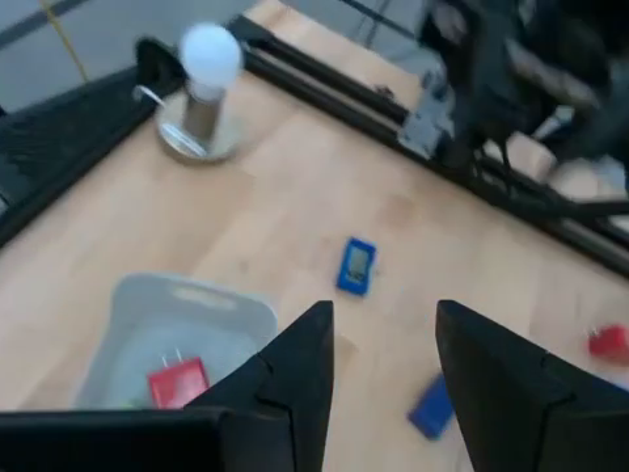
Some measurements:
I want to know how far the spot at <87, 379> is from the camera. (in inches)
Approximately 13.1 inches
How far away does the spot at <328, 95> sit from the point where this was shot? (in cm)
Approximately 60.9 centimetres
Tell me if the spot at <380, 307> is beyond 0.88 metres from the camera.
No
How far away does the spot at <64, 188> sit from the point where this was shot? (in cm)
Approximately 46.1 centimetres
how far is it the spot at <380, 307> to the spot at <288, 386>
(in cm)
Approximately 42.6 centimetres
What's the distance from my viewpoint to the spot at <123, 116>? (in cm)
Approximately 50.9 centimetres
